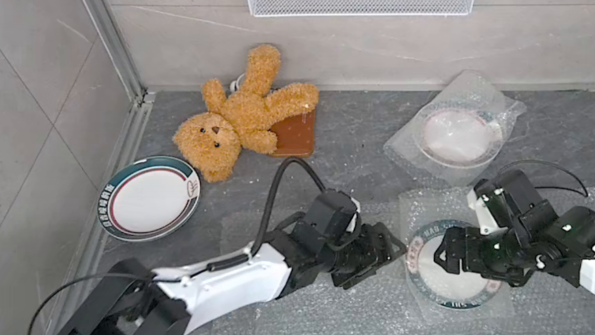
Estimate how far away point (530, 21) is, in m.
1.119
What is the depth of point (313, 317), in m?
0.866
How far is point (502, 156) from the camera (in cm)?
110.0
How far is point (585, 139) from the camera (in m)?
1.140
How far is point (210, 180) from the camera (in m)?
1.042
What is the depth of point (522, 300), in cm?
89.5
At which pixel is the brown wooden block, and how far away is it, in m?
(296, 132), 1.107 m
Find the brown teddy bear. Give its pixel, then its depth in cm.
(212, 144), 101.9 cm
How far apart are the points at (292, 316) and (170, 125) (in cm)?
54.3
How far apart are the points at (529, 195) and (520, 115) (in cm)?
50.5
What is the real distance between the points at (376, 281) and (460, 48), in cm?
58.2
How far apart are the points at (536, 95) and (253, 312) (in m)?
0.824
